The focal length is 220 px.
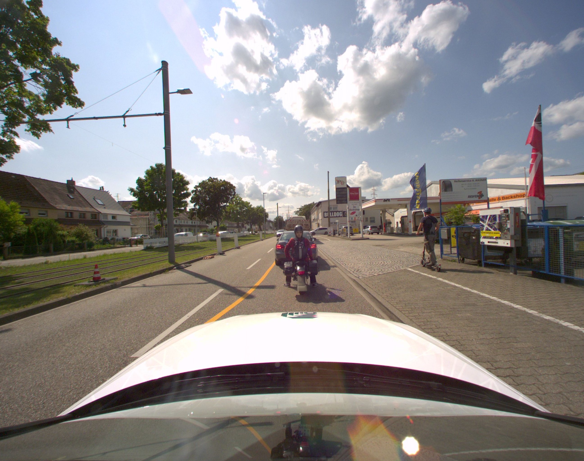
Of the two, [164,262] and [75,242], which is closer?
[164,262]

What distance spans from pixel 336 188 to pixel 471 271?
68.4 ft

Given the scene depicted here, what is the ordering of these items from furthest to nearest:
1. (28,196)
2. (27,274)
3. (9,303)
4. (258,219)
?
(258,219)
(28,196)
(27,274)
(9,303)

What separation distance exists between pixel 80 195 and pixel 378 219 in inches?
2494

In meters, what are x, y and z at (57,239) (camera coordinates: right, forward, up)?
(-23.18, 21.24, -0.98)

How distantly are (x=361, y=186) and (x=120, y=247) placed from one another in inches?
1246

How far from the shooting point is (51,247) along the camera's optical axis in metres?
20.7

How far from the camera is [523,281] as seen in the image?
16.6 feet

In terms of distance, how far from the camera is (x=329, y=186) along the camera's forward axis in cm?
3743

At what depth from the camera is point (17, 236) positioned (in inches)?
861

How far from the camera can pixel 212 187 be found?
40.8 metres

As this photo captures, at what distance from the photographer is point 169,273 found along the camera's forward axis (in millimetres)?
9052

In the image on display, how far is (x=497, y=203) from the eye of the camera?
24536mm

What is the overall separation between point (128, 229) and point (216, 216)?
18.9 meters

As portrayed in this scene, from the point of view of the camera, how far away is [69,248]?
896 inches

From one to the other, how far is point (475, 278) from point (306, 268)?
170 inches

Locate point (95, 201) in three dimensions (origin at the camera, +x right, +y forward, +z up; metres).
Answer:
(-35.64, 38.91, 4.84)

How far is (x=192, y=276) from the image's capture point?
7709 mm

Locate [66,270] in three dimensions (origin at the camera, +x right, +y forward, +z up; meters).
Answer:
(-10.78, 10.28, -1.91)

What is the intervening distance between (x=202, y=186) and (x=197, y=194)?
5.82 feet

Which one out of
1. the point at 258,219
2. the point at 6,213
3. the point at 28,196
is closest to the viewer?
the point at 6,213

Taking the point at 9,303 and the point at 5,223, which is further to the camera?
the point at 5,223

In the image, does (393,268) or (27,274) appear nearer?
(393,268)
